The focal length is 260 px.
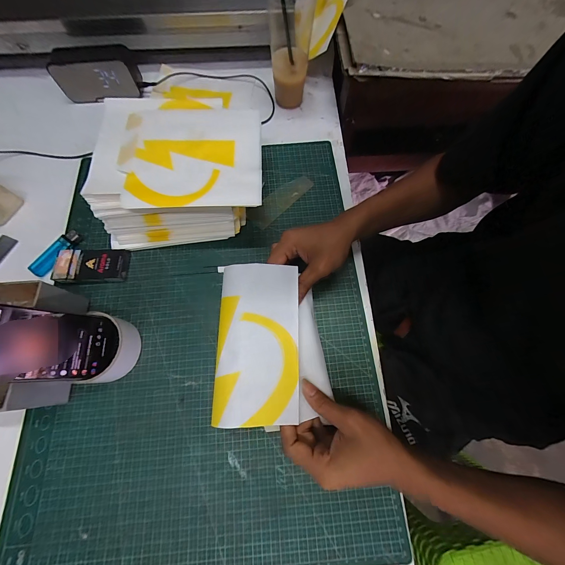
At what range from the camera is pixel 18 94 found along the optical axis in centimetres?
55.8

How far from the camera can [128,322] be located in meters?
0.371

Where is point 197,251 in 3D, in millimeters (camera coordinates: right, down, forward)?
(-132, -48, 410)

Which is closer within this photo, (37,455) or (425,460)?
(425,460)

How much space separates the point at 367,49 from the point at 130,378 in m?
0.607

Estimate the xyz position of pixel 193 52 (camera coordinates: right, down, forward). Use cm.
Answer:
(-18.2, -47.0, 53.9)

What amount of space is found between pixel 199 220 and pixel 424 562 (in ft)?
2.313

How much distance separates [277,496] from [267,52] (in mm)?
763

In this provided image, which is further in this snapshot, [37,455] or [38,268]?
[38,268]

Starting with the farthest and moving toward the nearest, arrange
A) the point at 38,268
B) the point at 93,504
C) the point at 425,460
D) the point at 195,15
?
the point at 195,15 → the point at 38,268 → the point at 93,504 → the point at 425,460

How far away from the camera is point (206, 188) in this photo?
1.123 feet

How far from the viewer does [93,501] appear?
0.302 m

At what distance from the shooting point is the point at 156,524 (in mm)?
293

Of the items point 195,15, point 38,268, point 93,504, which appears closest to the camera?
point 93,504

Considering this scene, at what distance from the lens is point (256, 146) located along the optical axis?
0.374 metres

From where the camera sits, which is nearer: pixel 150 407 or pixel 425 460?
pixel 425 460

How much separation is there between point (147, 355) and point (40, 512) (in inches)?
7.73

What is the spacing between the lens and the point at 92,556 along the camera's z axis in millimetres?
285

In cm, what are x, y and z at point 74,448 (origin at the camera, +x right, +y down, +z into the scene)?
(-25.2, 20.2, 32.0)

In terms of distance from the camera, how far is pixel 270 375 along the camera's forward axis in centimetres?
28.4

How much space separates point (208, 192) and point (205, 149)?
8.1 centimetres

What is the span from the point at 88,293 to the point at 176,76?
45.3 cm

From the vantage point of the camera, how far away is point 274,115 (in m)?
0.505
